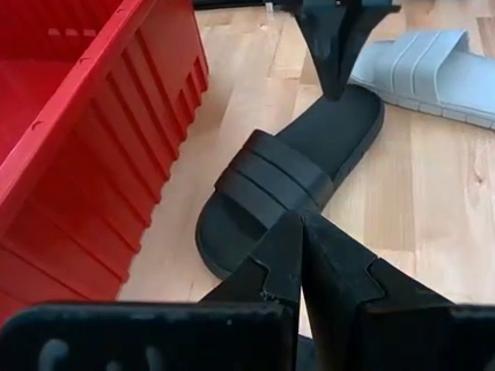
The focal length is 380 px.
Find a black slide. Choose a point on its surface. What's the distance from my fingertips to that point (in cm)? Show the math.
Where the fingertips would meet: pixel (290, 231), depth ≈ 11.0 cm
Black slide: pixel (283, 175), depth ≈ 35.0 cm
Ahead = object depth - fingertip depth = 35.0 - 11.0 = 24.0 cm
Right of the fingertips ≈ 1.6 cm
Down from the fingertips ≈ -1.1 cm
Total distance = √(ahead² + right² + down²) = √(24.0² + 1.6² + (-1.1)²) = 24.1 cm
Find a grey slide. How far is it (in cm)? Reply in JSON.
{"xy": [422, 71], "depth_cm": 41.5}
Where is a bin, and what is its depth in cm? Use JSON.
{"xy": [45, 69], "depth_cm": 62.8}
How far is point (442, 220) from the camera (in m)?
0.365
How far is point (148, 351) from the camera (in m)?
0.035
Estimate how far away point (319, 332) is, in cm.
7.4
